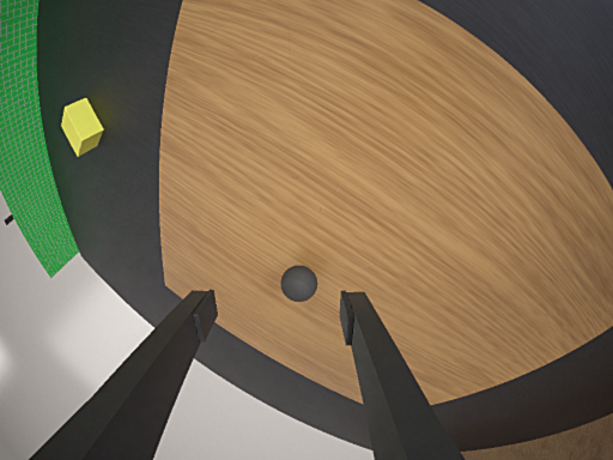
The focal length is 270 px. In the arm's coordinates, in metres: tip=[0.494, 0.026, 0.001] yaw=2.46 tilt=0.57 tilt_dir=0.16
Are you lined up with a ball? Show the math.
Ball: pixel (298, 283)
Going straight down, the gripper lands at: (338, 199)
Error right in the image ≈ -0.017 m
Error up in the image ≈ -0.059 m
Image right, in the arm's axes = (cos(yaw), sin(yaw)) = (cos(2.46), sin(2.46)) = (-0.777, 0.630)
Image up, in the arm's axes = (-sin(yaw), cos(yaw)) = (-0.630, -0.777)
Move = error right × image right + error up × image up = -0.017 × (-0.777, 0.630) + (-0.059) × (-0.630, -0.777) = (0.050, 0.035) m
New position = tip + move = (0.494, 0.026) + (0.050, 0.035) = (0.544, 0.061) m
Distance to move = √(0.050² + 0.035²) = 0.061 m
Lined up (within 0.02 m)? 0.061 ≥ 0.02, so no
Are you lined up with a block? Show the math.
Block: pixel (82, 126)
Going straight down, the gripper lands at: (338, 199)
Error right in the image ≈ -0.253 m
Error up in the image ≈ 0.046 m
Image right, in the arm's axes = (cos(yaw), sin(yaw)) = (cos(2.46), sin(2.46)) = (-0.777, 0.630)
Image up, in the arm's axes = (-sin(yaw), cos(yaw)) = (-0.630, -0.777)
Move = error right × image right + error up × image up = -0.253 × (-0.777, 0.630) + 0.046 × (-0.630, -0.777) = (0.168, -0.195) m
New position = tip + move = (0.494, 0.026) + (0.168, -0.195) = (0.662, -0.169) m
Distance to move = √(0.168² + (-0.195)²) = 0.257 m
Lined up (within 0.02 m)? 0.257 ≥ 0.02, so no
